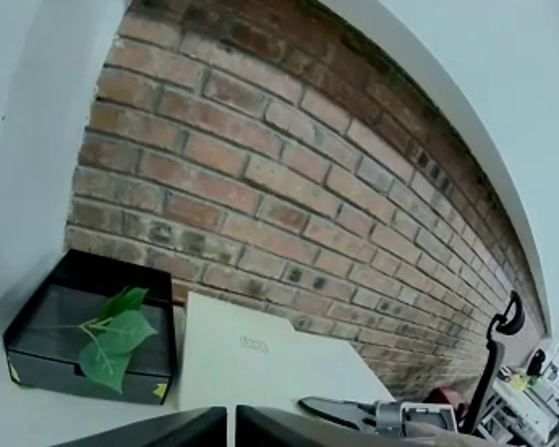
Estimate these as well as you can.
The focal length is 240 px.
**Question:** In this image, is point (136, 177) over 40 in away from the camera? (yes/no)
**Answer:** No.

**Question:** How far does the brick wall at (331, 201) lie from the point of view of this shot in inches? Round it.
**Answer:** ~24 in.

